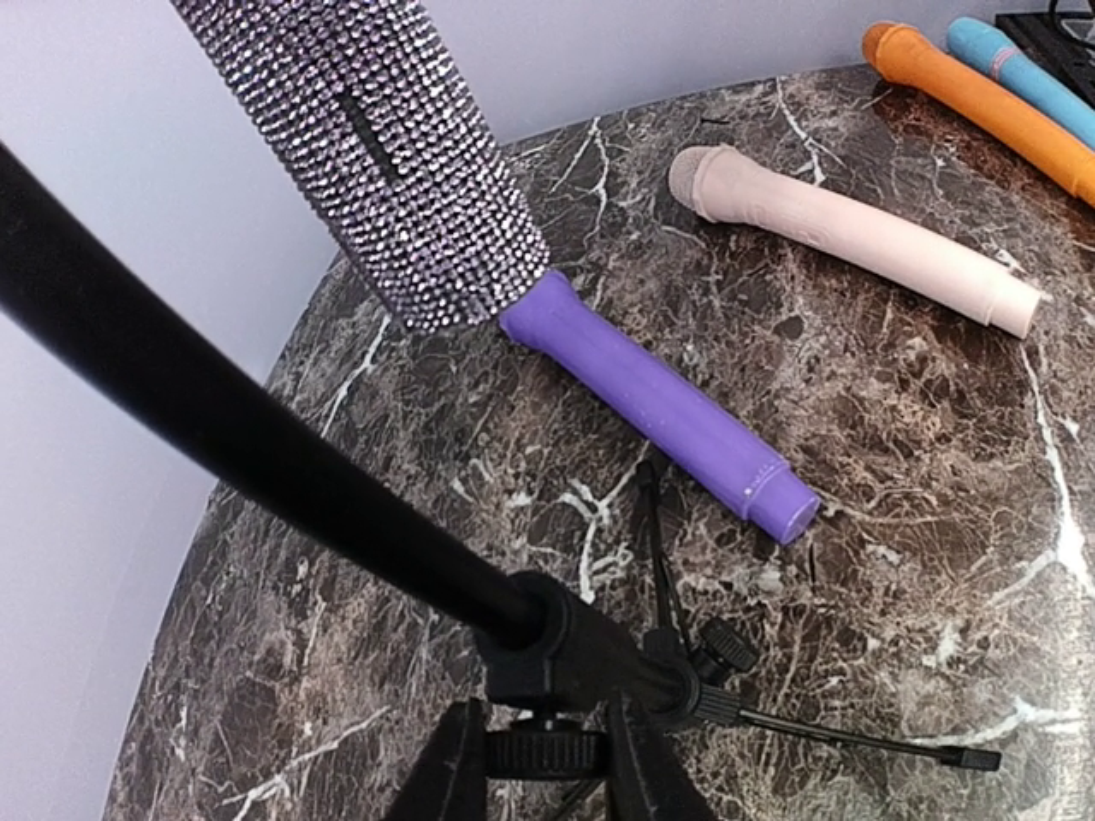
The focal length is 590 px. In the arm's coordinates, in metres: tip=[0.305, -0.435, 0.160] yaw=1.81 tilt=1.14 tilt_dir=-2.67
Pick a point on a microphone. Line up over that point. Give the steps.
Microphone: at (721, 183)
Going straight down, the gripper lands at: (547, 723)
Error right in the picture ≈ 0.070 m
Error up in the picture ≈ 0.286 m
Picture right, in the arm's axes = (cos(yaw), sin(yaw)) = (cos(1.81), sin(1.81)) = (-0.237, 0.972)
Picture up, in the arm's axes = (-sin(yaw), cos(yaw)) = (-0.972, -0.237)
Move = error right * picture right + error up * picture up = 0.070 * (-0.237, 0.972) + 0.286 * (-0.972, -0.237) = (-0.295, 0.000) m
Goal = tip + move = (0.305, -0.435) + (-0.295, 0.000) = (0.010, -0.435) m
Length of the move = sqrt((-0.295)^2 + 0.000^2) = 0.295 m
Lined up to begin with (within 0.02 m)? 0.295 >= 0.02, so no
